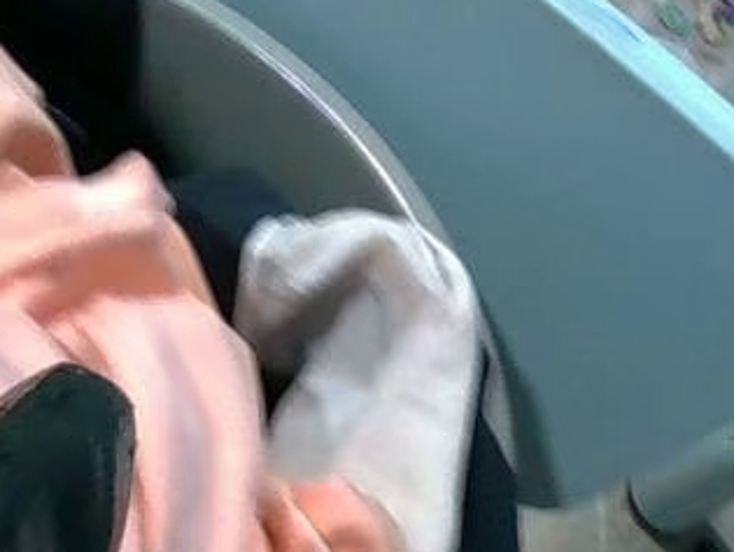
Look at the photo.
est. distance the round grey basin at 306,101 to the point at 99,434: 0.22 meters
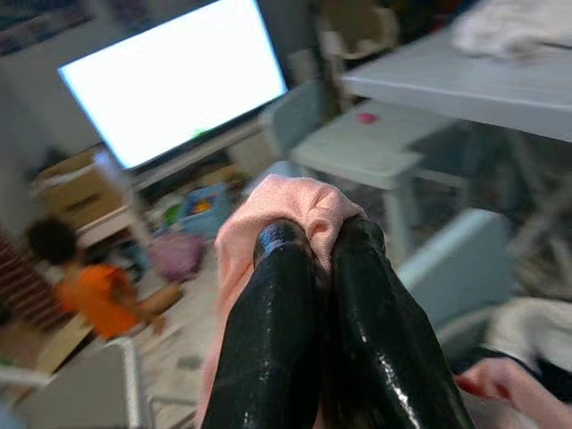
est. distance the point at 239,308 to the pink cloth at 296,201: 0.04 meters
